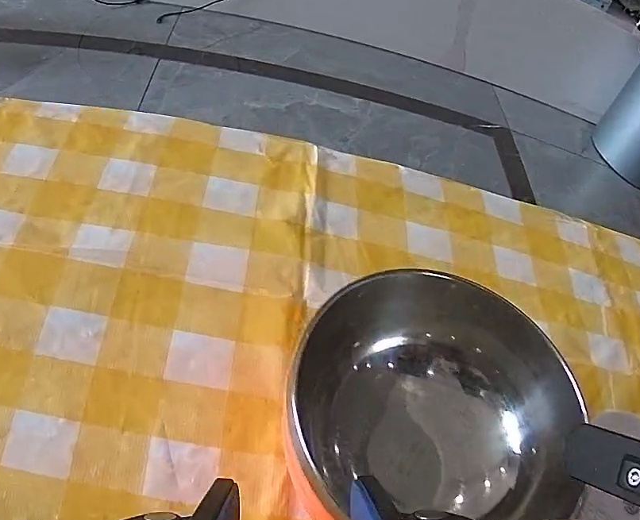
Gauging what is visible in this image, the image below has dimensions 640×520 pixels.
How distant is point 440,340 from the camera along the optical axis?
0.248 meters

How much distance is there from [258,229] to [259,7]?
1.136 m

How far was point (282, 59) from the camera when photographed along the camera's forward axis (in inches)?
48.99

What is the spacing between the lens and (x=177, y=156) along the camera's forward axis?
0.358 m

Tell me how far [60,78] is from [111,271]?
91.1cm

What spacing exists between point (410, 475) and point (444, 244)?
18.9 centimetres

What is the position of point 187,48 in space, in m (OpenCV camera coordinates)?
(-0.273, -0.458, 1.187)

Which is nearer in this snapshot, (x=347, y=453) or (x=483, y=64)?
(x=347, y=453)

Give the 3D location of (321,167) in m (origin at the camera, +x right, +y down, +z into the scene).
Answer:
(0.001, -0.060, 0.385)

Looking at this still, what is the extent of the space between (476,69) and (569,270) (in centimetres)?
116.0

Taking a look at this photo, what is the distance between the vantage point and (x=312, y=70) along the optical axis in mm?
1248

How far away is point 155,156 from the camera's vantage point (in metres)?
0.352

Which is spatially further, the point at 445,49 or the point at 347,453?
the point at 445,49

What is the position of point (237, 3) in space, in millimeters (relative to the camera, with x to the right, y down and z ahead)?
(-186, -607, 1292)

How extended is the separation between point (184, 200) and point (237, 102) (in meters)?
0.820

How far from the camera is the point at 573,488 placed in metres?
0.196

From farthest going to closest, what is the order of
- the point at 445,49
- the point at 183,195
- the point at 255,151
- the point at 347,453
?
the point at 445,49, the point at 255,151, the point at 183,195, the point at 347,453

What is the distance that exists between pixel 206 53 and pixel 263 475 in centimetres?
110.8

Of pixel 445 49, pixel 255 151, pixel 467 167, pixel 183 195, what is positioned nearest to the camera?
pixel 183 195

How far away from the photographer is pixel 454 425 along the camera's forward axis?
0.234 metres

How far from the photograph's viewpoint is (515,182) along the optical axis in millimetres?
1192

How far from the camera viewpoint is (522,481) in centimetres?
21.5

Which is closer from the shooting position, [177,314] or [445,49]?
[177,314]
